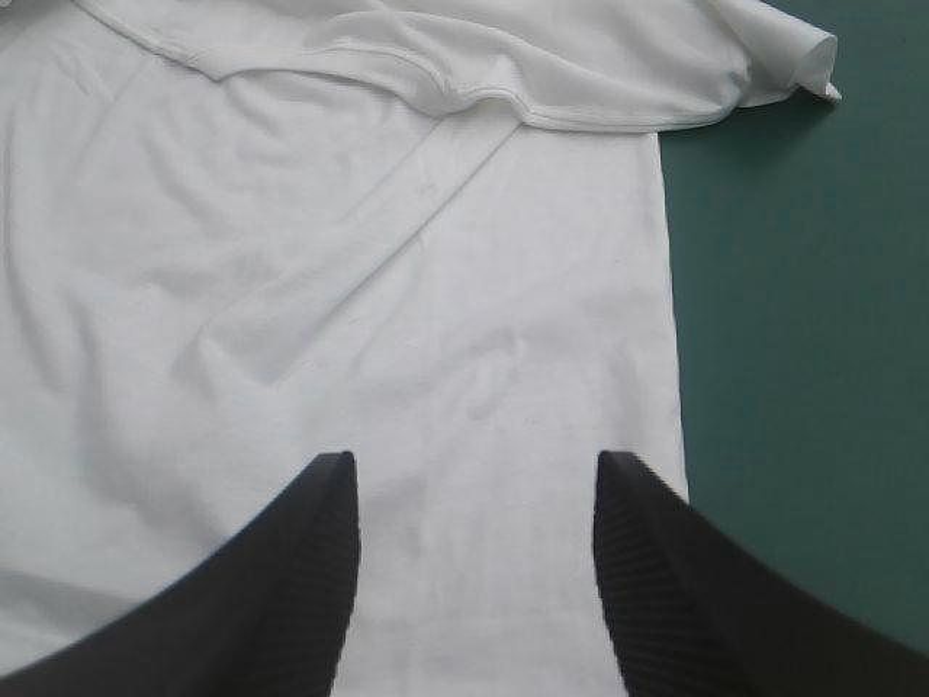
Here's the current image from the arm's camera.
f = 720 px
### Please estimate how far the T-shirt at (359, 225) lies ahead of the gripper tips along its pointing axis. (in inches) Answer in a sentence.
Along the tool axis, the T-shirt at (359, 225) sits beyond the tool tip by 11.4 in.

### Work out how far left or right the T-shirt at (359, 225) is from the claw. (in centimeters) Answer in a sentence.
Centering the tool tip on the T-shirt at (359, 225) calls for a sideways translation of 6.0 cm to the left.

